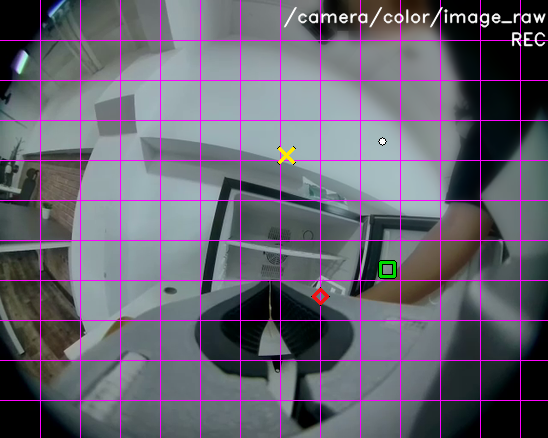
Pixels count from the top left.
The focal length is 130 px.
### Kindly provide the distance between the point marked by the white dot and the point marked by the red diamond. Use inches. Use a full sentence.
The point marked by the red diamond lies at a distance from the point marked by the white dot of about 54.4 in.

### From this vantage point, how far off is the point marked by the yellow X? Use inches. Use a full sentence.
From where the picture was taken, the point marked by the yellow X is about 22.9 in away.

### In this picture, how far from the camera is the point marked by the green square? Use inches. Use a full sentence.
Seen from the camera, the point marked by the green square lies at a depth of 9.8 in.

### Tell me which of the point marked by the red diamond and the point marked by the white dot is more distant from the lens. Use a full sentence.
Given the point marked by the red diamond and the point marked by the white dot, the farther one from the lens is the point marked by the white dot.

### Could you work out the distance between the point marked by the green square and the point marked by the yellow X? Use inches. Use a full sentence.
The actual distance between the point marked by the green square and the point marked by the yellow X is close to 23.3 in.

